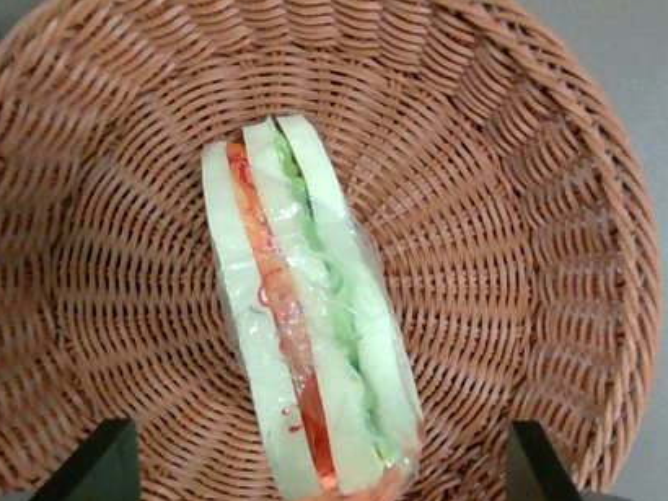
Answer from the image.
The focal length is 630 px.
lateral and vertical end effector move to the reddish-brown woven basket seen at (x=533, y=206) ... Right: 83 mm; up: 43 mm.
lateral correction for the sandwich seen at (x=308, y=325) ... Left: 8 mm.
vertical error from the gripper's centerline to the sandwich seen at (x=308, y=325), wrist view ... Up: 17 mm.
